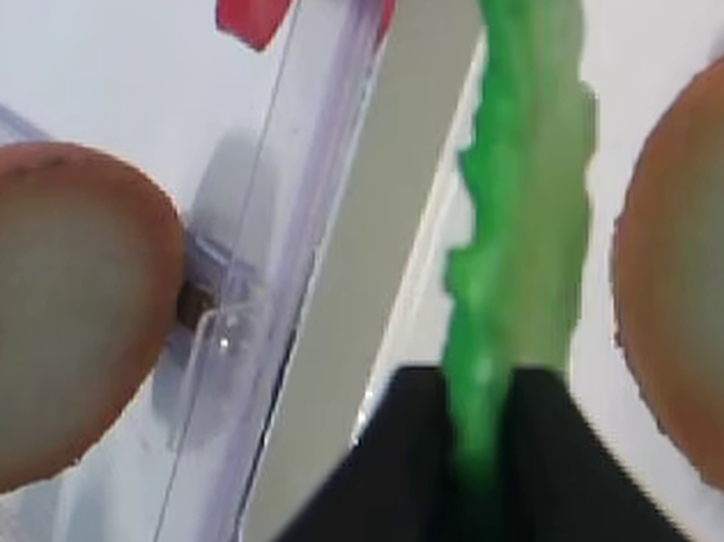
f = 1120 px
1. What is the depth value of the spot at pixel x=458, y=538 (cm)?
10.7 cm
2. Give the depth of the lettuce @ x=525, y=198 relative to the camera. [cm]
12.5 cm
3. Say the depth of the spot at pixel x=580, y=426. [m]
0.102 m
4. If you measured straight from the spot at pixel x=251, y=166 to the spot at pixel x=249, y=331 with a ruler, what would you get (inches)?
1.8 in
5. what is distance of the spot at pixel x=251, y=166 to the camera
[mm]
308 mm
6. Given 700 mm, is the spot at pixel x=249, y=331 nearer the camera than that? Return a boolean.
true
